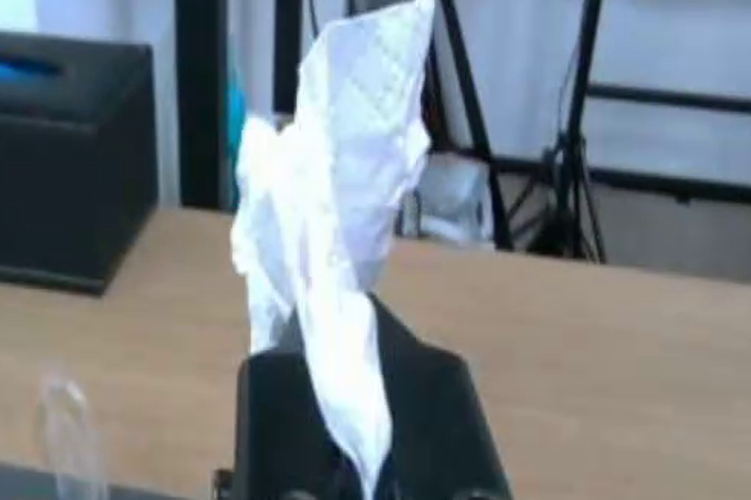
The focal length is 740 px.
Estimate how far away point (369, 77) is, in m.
0.127
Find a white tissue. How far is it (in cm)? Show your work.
Location: (323, 187)
Edge pixels: (235, 222), (390, 242)
Span in pixels = √((390 − 235)² + (242 − 222)²) = 156 px
Physical span ≈ 2.8 cm
Distance from the camera = focal length × physical span ÷ span in pixels = 740 × 2.8 ÷ 156 = 13.3 cm
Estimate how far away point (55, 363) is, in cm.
43.0
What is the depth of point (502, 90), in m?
2.673
